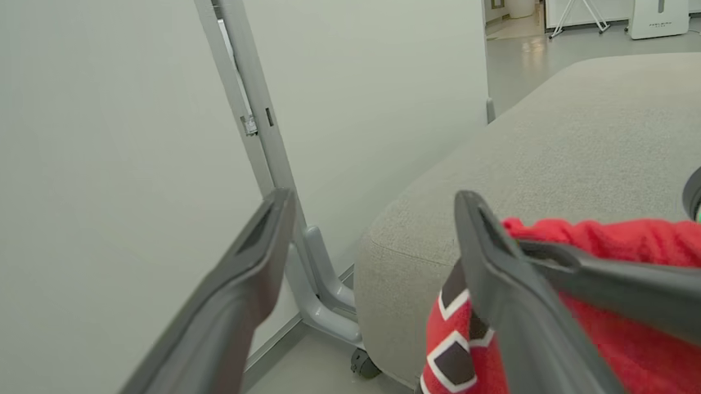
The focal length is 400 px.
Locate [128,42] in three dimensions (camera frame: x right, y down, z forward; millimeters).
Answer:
(-290, -203, 522)

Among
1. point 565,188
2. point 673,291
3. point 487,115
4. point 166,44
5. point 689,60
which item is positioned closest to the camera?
point 673,291

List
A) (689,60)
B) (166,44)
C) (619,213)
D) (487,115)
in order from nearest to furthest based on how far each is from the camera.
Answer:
(619,213) → (166,44) → (689,60) → (487,115)

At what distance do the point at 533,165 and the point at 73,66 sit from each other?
0.614 meters

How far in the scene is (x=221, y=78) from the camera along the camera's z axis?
0.629m

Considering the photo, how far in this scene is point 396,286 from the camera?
0.512 metres

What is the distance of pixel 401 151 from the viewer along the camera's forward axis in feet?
3.316

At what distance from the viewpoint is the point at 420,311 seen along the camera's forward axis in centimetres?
48.8

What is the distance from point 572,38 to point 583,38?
8.3 centimetres

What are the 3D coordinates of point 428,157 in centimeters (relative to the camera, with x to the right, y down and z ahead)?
(21.8, -11.0, 110.4)

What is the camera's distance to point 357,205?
2.986 feet

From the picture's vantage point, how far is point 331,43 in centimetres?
78.4

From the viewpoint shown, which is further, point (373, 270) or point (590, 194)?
point (373, 270)

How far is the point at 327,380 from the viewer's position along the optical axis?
2.432 feet

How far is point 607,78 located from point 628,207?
0.556 metres

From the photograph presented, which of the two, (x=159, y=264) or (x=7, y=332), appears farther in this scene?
(x=159, y=264)

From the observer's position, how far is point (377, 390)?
2.303 ft

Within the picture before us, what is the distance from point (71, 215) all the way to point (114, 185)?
0.061 m

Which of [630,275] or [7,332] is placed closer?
[630,275]

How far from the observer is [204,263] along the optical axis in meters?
0.649

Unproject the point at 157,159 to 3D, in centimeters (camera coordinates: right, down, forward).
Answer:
(-27.1, -5.3, 57.1)

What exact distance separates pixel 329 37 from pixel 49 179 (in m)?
0.524

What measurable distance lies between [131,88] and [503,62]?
2.915 m
